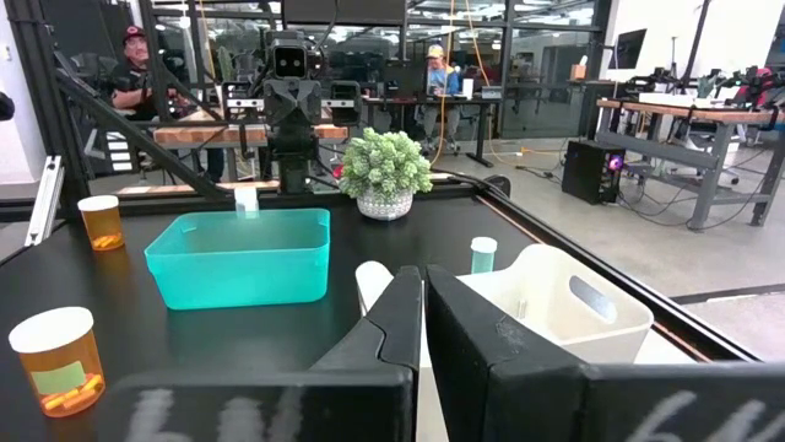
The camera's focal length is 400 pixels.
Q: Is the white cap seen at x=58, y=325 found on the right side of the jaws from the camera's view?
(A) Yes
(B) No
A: (B) No
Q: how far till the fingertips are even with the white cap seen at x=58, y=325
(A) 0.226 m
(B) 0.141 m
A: (B) 0.141 m
